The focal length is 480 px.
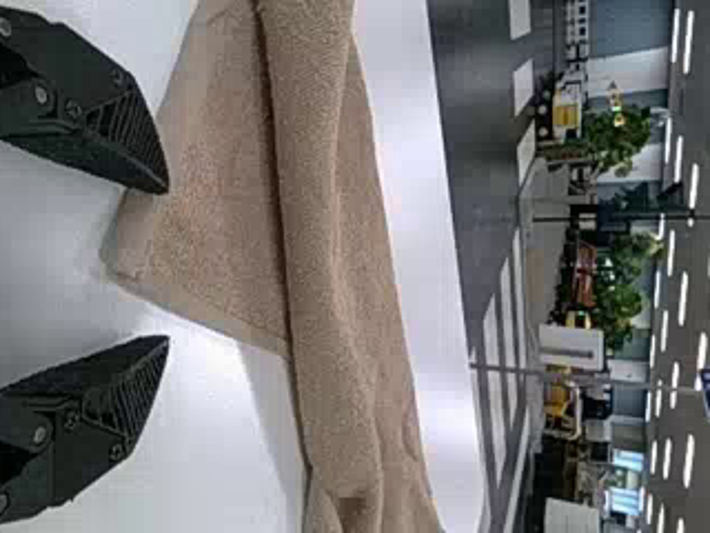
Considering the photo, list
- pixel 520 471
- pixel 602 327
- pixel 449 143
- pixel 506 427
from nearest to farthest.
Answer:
pixel 449 143
pixel 506 427
pixel 520 471
pixel 602 327

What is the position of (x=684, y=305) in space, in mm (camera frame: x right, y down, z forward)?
(6565, 777, 9721)

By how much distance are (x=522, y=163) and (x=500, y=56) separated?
1889 mm

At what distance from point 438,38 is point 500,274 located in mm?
2824

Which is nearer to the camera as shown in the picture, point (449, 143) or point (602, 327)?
point (449, 143)

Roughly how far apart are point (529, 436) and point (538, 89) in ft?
18.755

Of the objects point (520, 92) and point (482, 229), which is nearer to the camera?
point (482, 229)

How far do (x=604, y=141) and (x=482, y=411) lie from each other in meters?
5.839

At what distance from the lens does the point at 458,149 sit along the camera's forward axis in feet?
12.676

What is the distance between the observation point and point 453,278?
24.23 inches

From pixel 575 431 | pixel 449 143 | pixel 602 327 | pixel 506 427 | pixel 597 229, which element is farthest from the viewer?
pixel 597 229

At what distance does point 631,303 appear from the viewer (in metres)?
10.505

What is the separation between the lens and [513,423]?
6379 mm

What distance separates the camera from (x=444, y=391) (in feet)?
1.955

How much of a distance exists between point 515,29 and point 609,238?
28.520ft

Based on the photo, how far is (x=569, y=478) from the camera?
8725 mm

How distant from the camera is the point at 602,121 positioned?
28.303 feet

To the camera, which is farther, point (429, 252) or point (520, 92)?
point (520, 92)

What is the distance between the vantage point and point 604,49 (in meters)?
12.636

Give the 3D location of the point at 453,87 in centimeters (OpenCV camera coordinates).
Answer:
(75.4, -137.2, 369.9)

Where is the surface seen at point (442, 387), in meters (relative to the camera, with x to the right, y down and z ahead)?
(0.105, 0.146, 0.584)

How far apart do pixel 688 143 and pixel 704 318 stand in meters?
3.901

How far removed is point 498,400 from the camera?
17.525 ft
